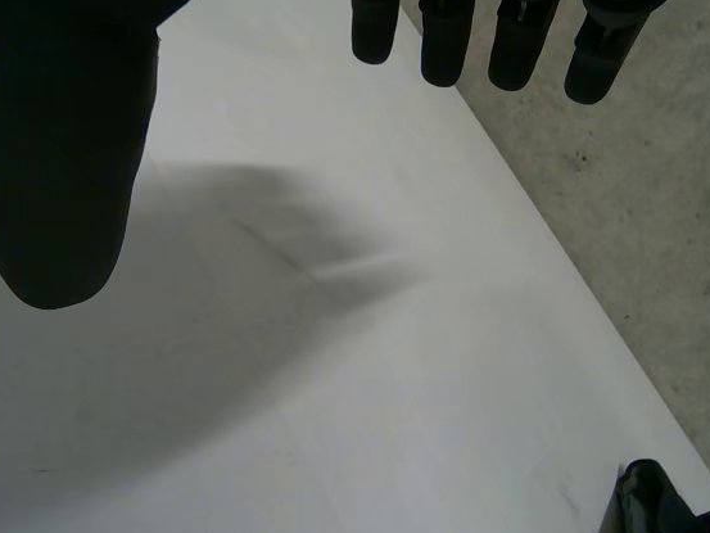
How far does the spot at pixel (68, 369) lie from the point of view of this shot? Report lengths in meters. Maybe 0.124 meters.
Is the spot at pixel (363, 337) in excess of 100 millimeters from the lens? yes
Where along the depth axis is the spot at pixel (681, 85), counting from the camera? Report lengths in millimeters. Roughly 541 millimeters.
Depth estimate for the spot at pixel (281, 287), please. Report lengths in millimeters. The camera is 198 millimeters from the spot at pixel (281, 287).
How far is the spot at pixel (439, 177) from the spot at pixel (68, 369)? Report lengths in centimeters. Approximately 32.7 centimeters.
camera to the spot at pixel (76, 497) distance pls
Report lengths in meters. Estimated at 0.111 meters.
